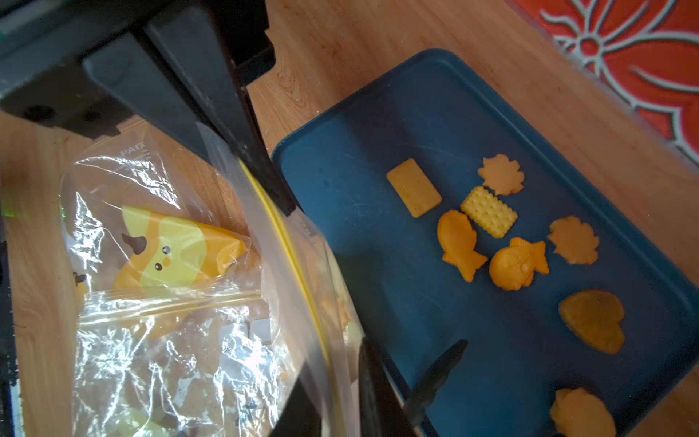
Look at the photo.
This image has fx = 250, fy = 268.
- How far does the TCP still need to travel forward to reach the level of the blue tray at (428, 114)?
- Approx. 25.4cm.
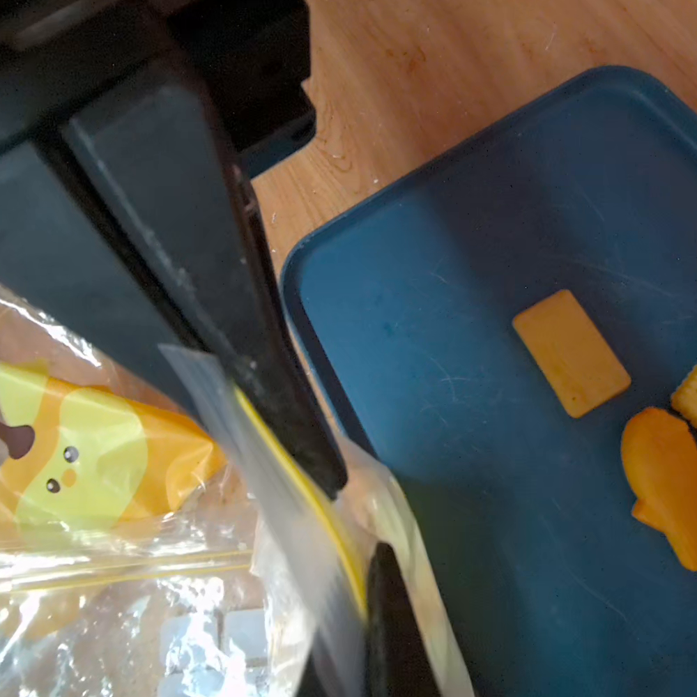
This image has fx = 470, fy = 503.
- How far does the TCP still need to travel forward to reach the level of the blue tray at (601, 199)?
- Approx. 21.5cm.
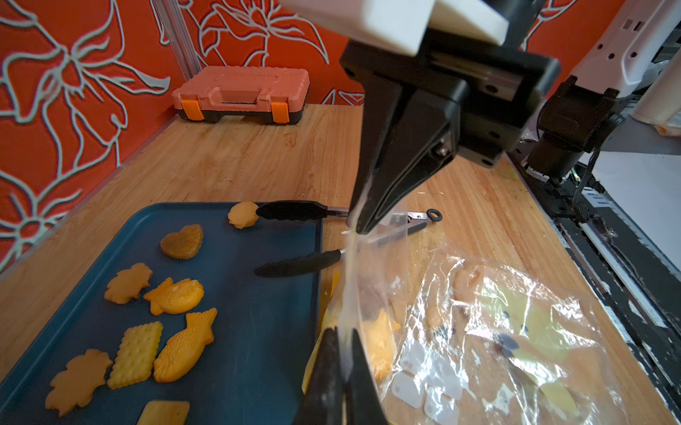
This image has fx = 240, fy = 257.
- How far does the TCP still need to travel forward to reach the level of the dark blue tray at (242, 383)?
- Approx. 6.1cm.
